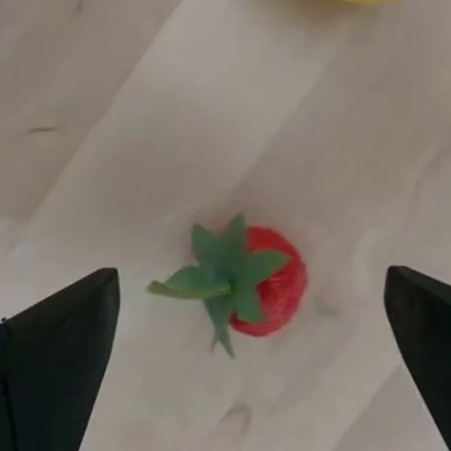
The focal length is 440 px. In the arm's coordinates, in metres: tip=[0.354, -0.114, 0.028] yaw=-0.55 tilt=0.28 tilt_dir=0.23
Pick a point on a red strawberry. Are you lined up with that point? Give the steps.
Red strawberry: at (261, 286)
Where the gripper would land: (245, 272)
Offset right in the picture ≈ 0.005 m
Offset up in the picture ≈ -0.005 m
Picture right, in the arm's axes = (cos(yaw), sin(yaw)) = (cos(-0.55), sin(-0.55)) = (0.853, -0.523)
Picture up, in the arm's axes = (-sin(yaw), cos(yaw)) = (0.523, 0.853)
Move = offset right × picture right + offset up × picture up = 0.005 × (0.853, -0.523) + (-0.005) × (0.523, 0.853) = (0.002, -0.007) m
New position = tip + move = (0.354, -0.114) + (0.002, -0.007) = (0.356, -0.121) m
Length of the move = √(0.002² + (-0.007)²) = 0.007 m
Lined up (within 0.02 m)? 0.007 < 0.02, so yes
